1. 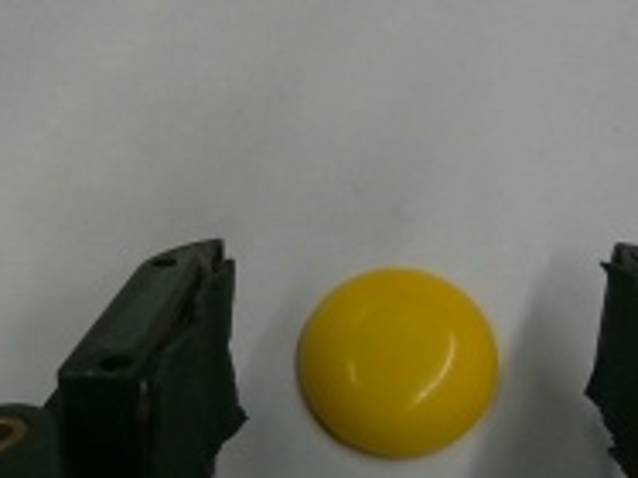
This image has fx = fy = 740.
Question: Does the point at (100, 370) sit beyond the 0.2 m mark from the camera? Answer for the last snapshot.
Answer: No.

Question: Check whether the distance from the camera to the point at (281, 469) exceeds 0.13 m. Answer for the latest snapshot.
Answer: No.

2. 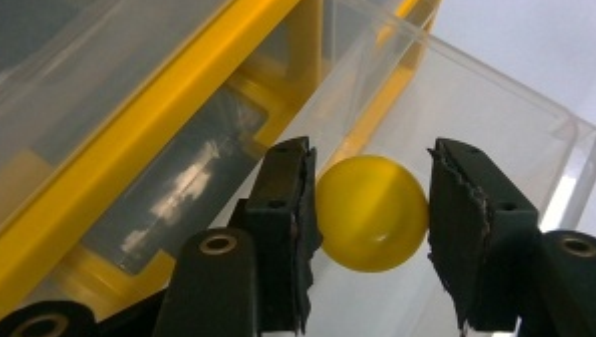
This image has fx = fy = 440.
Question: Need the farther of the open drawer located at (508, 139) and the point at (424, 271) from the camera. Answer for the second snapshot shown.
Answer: It would be the point at (424, 271).

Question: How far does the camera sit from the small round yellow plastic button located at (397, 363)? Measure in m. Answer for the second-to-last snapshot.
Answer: It's 0.107 m away.

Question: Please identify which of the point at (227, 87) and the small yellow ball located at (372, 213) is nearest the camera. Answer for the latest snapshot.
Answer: The small yellow ball located at (372, 213) is nearer.

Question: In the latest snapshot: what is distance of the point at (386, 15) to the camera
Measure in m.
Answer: Somewhere near 0.128 m.

